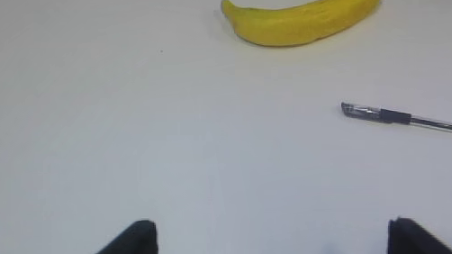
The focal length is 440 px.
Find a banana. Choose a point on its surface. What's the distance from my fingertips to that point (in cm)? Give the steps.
Where the fingertips would meet: pixel (272, 250), depth: about 12.0 cm
Banana: pixel (306, 22), depth: about 48.6 cm
Forward = object depth - fingertip depth = 48.6 - 12.0 = 36.6 cm
Right of the fingertips: about 4.4 cm
Down from the fingertips: about -15.3 cm
Distance = sqrt(forward^2 + right^2 + down^2) = sqrt(36.6^2 + 4.4^2 + (-15.3)^2) = 39.9 cm
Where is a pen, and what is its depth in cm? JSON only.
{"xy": [358, 112], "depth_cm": 44.2}
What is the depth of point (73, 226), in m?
0.372
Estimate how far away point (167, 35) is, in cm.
52.4
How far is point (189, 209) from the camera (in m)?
0.381
